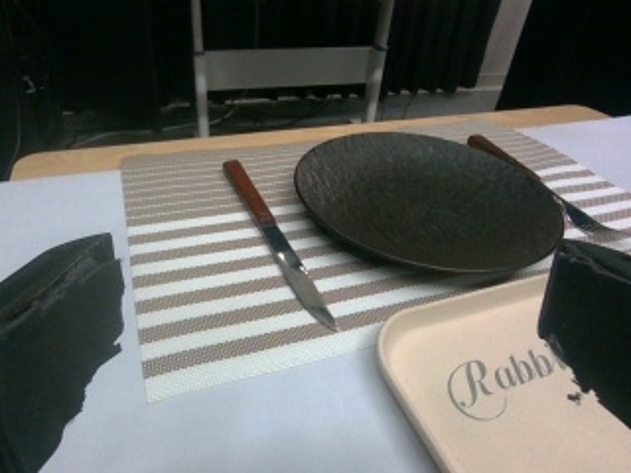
Question: How far is the knife near 280,247 to point 460,312?
Answer: It's about 12.4 centimeters.

Question: Estimate the camera's range to the knife near 280,247.
Answer: Close to 30.1 centimeters.

Question: Can you tell how far point 460,312 is from the camera?
Answer: That's 26.3 centimeters.

Question: Which of the two, point 391,387 or point 198,198, is further from the camera?
Answer: That's point 198,198.

Question: What is the direct line distance between point 391,387 and point 52,337?
Answer: Just about 18.0 centimeters.

Question: I need to know which of point 326,452 and point 52,337 is farther from the camera.
Answer: Looks like point 326,452.

Question: dist point 131,428 to point 44,446?
Answer: Around 14.5 centimeters.

